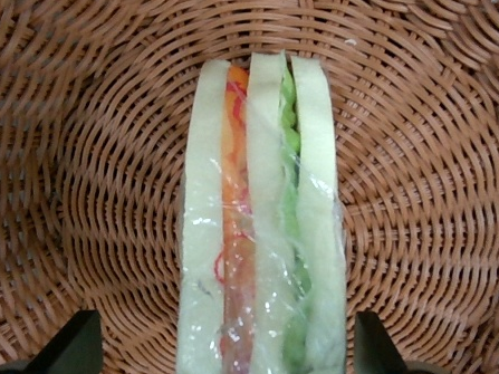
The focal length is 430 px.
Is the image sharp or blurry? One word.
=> Blurry
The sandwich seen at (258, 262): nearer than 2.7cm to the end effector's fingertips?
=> no
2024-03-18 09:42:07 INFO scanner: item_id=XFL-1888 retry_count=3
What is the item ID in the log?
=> The item ID is XFL-1888.
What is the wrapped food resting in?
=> The wrapped food is resting in a woven basket.
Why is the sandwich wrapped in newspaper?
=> It's in clear plastic wrap, not newspaper.
